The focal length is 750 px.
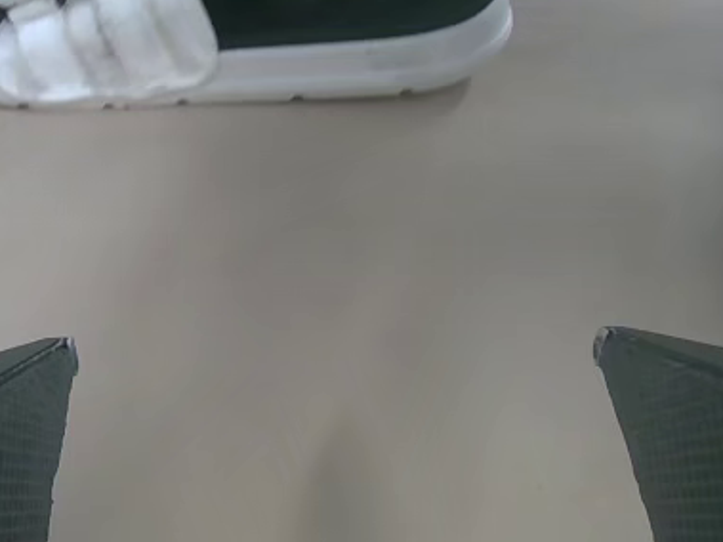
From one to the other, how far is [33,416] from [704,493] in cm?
7.3

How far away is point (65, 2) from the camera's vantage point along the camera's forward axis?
29.9 cm

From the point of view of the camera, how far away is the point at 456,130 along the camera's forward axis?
31.7 cm

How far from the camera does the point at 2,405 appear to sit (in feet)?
0.237

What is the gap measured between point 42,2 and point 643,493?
0.975ft

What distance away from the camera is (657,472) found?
0.298 ft

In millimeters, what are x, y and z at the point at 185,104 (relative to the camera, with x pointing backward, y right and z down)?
(-334, -78, -74)

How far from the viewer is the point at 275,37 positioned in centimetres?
30.1

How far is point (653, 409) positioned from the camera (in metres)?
0.092

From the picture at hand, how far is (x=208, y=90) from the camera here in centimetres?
31.3

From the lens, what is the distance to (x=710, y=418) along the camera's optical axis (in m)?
0.079

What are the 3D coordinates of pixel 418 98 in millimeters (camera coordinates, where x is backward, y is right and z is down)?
(-339, 24, -75)

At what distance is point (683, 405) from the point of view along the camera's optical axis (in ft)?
0.278

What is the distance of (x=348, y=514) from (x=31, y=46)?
241 millimetres

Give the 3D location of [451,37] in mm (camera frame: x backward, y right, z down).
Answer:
(-294, 33, -87)

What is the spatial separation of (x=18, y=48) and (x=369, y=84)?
0.489 ft
